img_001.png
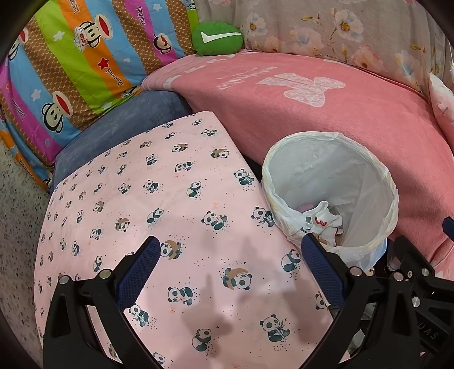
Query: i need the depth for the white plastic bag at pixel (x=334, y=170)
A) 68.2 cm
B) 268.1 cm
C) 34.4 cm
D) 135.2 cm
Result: C) 34.4 cm
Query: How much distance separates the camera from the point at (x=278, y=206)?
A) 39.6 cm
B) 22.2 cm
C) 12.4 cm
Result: B) 22.2 cm
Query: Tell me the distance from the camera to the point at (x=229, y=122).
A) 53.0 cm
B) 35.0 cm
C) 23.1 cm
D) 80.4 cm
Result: A) 53.0 cm
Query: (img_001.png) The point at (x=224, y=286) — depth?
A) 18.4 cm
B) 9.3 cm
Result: A) 18.4 cm
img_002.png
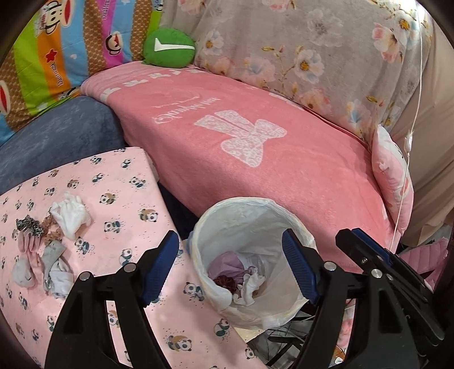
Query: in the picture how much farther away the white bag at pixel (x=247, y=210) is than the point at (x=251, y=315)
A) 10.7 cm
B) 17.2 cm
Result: B) 17.2 cm
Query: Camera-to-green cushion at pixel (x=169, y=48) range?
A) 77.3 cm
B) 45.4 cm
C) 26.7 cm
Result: A) 77.3 cm
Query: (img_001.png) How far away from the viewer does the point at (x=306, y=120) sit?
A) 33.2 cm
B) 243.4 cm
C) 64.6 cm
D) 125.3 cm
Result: A) 33.2 cm
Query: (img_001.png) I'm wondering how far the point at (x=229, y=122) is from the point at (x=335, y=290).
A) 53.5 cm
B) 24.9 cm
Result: A) 53.5 cm
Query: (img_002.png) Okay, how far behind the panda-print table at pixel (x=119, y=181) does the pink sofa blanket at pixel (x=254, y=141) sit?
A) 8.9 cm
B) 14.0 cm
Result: B) 14.0 cm
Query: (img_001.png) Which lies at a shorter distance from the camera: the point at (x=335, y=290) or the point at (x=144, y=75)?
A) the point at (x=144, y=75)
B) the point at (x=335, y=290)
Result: B) the point at (x=335, y=290)
